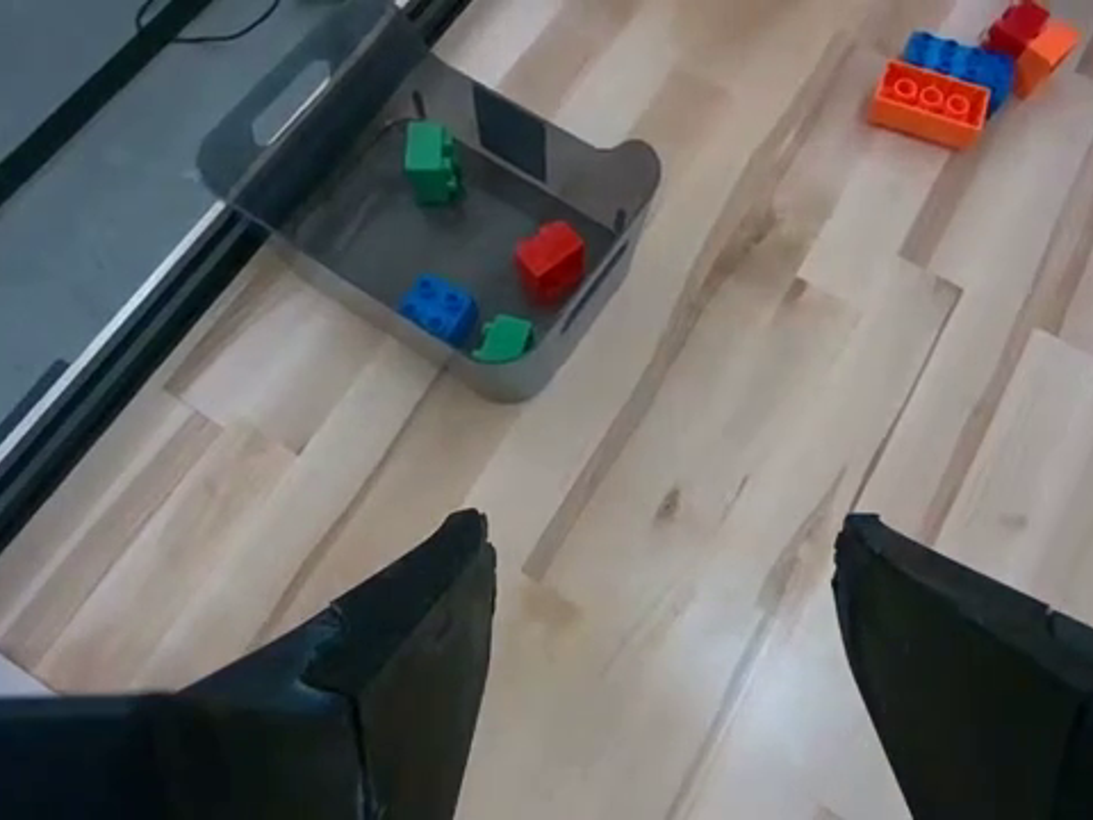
Prompt: How much jaw opening does the orange block at (930,105) require? Tell me briefly.
Response: It's about 3.9 cm across.

Prompt: How far does the orange block at (930,105) extend at its longest? Tell me briefly.
Response: close to 6.4 cm

Prompt: Tell me the distance from the camera to the red cube at (552,251). Tell me briefly.
Response: The red cube at (552,251) sits about 38.9 cm away.

